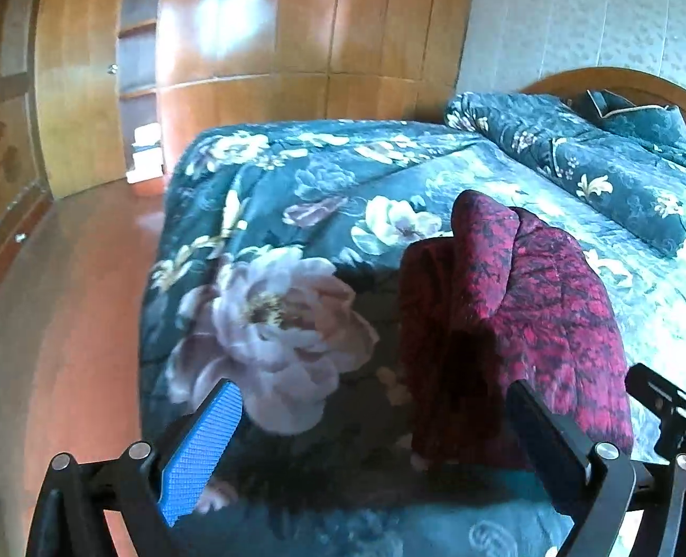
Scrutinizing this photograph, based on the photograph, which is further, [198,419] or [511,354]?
[511,354]

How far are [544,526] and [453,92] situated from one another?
2.81 meters

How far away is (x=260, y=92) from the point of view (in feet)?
5.81

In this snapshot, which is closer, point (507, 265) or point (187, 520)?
point (187, 520)

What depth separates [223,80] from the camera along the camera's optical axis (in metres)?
1.62

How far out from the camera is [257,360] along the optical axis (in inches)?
11.80

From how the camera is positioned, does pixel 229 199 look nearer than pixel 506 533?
No

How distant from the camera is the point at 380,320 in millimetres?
354

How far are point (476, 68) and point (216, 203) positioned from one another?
241.6 cm

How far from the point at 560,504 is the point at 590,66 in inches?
84.55

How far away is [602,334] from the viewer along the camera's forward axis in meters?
0.21

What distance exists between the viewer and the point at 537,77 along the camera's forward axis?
1.52m

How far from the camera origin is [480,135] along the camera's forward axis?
3.830ft

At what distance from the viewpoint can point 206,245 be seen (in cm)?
45.0

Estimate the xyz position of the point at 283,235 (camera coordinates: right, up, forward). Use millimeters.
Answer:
(-89, 63, 474)

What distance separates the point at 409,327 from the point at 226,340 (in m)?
0.18

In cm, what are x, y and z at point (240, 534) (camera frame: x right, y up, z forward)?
(-7.8, -17.7, 16.9)
